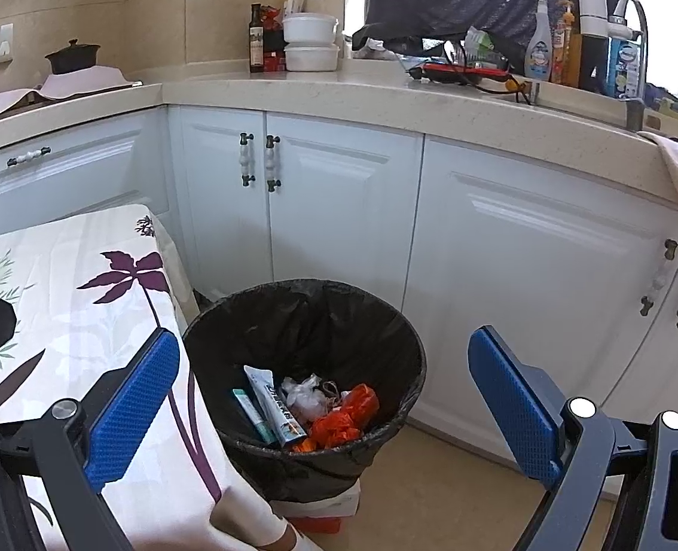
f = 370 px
How far into the scene is the black liner at (306, 323), counting from the camera? Answer: 51.2 centimeters, roughly.
I'd like the distance from the camera to point (161, 525). Answer: Looks like 16.2 centimeters.
distance camera the toothpaste tube at (277, 408) Answer: 42.7 centimeters or so.
Estimate the camera's range to the beige counter at (384, 96). Answer: Roughly 49.1 centimeters.
Say the depth of point (49, 147). Answer: Depth: 62.5 centimeters.
point (451, 356) vs point (218, 155), which is further away Answer: I'd go with point (218, 155).
Range to point (434, 475)? Answer: The depth is 76.5 centimeters.
